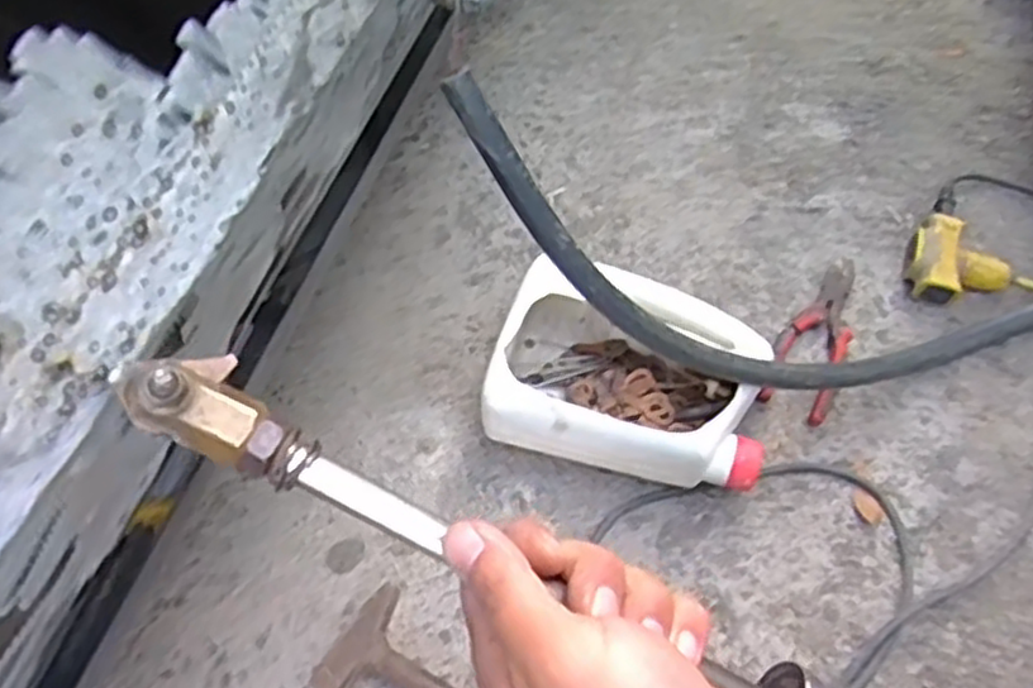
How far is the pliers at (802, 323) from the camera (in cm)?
78.6
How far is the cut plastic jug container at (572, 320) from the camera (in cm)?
74.5
